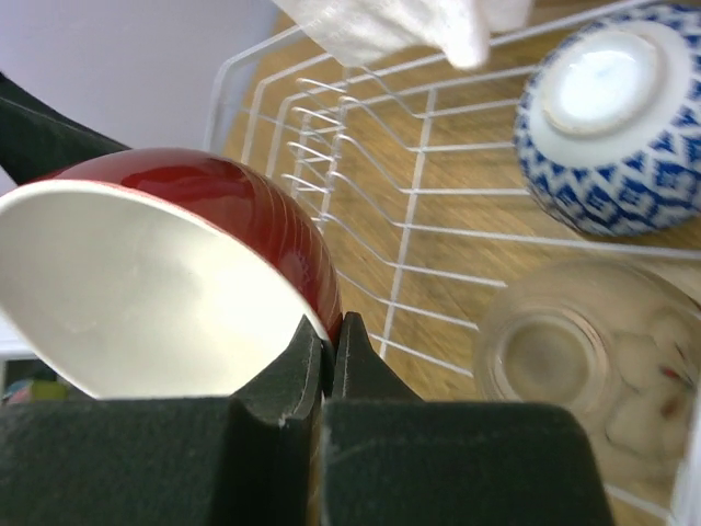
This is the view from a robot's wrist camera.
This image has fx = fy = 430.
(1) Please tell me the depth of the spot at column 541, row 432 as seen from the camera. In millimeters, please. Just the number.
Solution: 32
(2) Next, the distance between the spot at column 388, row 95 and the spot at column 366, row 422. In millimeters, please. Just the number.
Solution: 400
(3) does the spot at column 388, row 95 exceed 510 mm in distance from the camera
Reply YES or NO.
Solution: NO
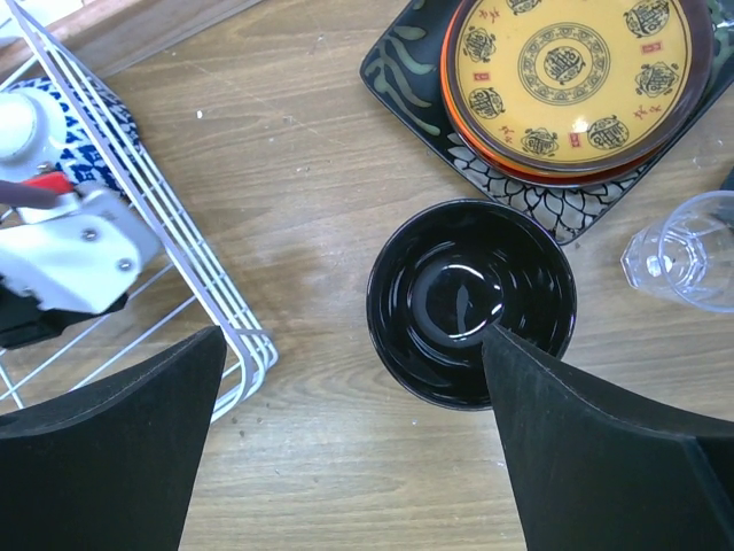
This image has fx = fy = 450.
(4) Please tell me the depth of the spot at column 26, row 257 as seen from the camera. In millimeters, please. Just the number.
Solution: 188
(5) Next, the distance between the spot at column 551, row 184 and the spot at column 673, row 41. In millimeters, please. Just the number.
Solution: 110
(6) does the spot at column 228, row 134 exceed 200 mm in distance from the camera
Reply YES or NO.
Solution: YES
